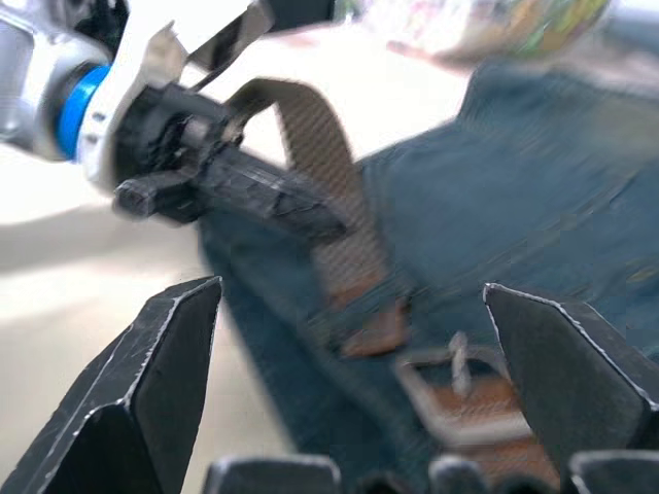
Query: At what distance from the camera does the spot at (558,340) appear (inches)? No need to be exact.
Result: Around 3 in.
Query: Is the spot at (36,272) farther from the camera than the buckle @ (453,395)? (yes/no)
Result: Yes.
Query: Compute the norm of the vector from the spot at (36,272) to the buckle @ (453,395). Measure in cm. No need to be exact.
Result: Around 23 cm.
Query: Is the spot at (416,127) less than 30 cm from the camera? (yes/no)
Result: No.
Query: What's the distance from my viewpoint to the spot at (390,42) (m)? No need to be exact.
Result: Around 0.54 m.
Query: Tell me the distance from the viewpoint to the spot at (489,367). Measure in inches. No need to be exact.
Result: Around 6 in.
